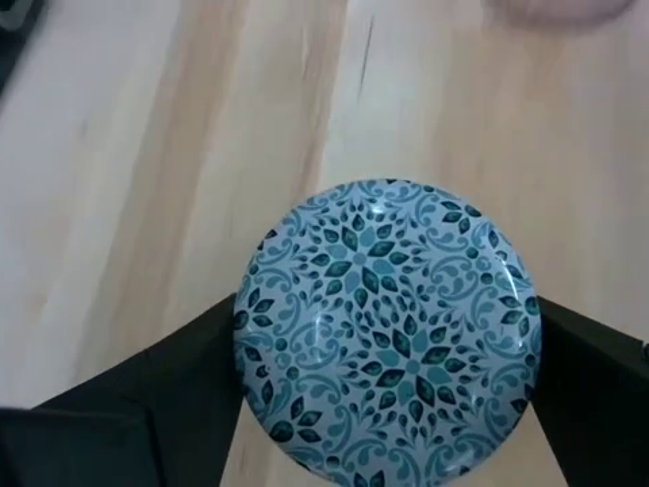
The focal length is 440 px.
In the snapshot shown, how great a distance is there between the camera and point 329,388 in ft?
0.265

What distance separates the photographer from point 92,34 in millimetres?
200

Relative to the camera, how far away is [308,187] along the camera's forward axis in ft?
0.522

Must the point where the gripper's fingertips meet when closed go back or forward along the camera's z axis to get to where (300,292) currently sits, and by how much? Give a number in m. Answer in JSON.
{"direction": "back", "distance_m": 0.022}

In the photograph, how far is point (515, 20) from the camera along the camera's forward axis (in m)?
0.172

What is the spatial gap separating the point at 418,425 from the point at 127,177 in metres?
0.142

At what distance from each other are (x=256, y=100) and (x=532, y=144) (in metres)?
0.105

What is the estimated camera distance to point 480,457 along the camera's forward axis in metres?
0.076

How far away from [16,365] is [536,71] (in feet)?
0.692

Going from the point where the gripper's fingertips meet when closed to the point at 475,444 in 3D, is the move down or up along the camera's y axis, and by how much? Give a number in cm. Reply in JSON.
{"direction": "down", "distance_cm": 1.7}

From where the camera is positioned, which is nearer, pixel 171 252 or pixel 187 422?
pixel 187 422

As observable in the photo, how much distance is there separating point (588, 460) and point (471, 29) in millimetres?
160

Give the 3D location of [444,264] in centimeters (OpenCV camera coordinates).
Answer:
(2.3, 0.4, 8.5)

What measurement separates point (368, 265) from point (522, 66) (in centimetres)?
12.6

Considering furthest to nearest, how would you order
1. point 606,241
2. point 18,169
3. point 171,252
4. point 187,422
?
point 18,169 > point 171,252 > point 606,241 > point 187,422

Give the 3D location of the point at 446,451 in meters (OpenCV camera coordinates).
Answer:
(0.022, 0.036, 0.076)

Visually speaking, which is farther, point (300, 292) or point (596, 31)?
point (596, 31)

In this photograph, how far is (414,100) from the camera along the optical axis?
0.166 m

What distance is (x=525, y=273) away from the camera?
3.32 inches

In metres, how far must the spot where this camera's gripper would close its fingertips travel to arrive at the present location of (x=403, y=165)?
0.068

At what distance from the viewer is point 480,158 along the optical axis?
0.154m

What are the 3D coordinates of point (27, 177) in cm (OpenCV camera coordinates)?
(-11.5, -2.6, 17.7)

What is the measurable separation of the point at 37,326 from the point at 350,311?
12.5 centimetres

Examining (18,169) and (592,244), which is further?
(18,169)

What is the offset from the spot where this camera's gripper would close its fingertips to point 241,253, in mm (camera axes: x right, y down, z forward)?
(-45, -15, 45)

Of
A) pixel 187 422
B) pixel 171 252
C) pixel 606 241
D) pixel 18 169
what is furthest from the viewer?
pixel 18 169

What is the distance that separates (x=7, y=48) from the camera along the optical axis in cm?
19.7
